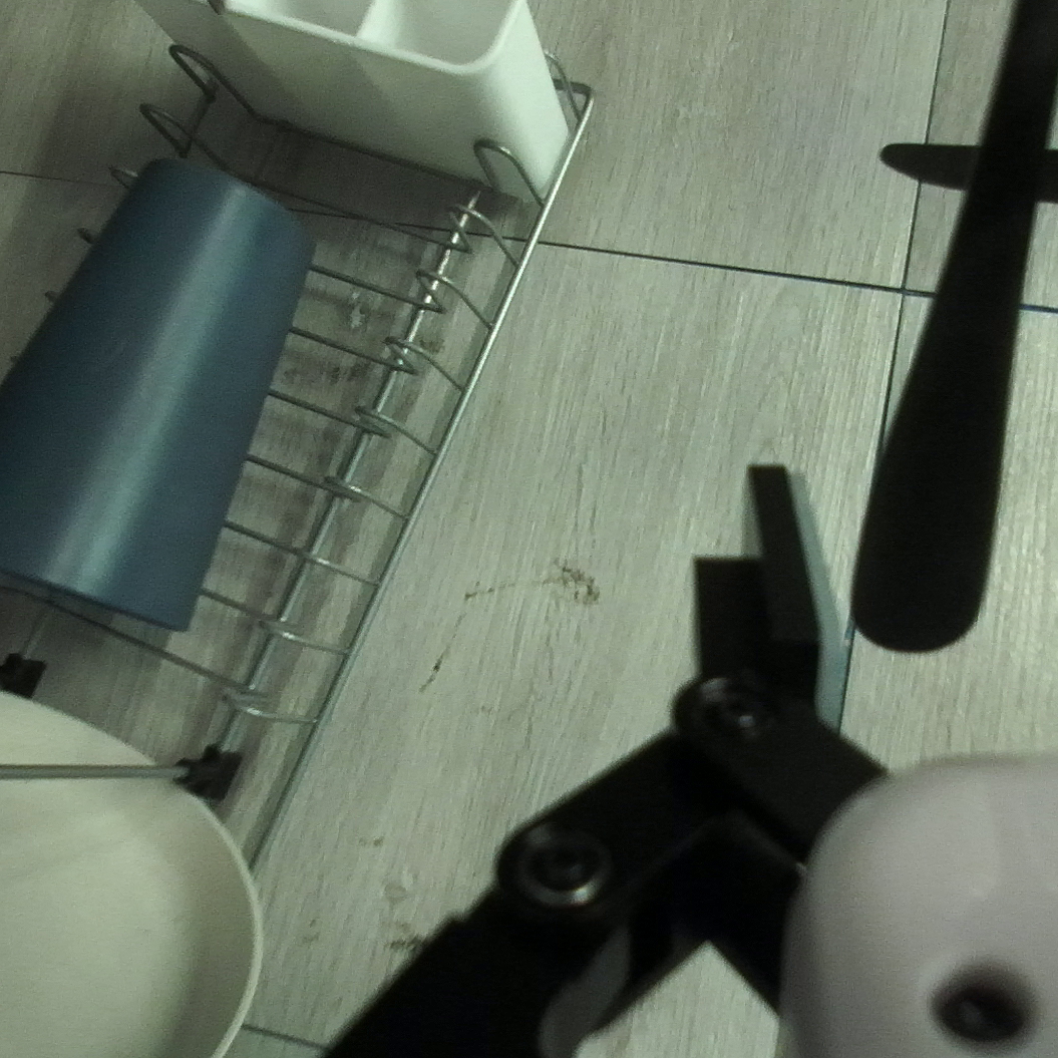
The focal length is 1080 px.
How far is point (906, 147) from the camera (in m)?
0.425
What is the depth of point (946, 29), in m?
0.434
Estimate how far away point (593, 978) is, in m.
0.093
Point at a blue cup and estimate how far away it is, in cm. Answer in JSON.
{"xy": [79, 499], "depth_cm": 33.0}
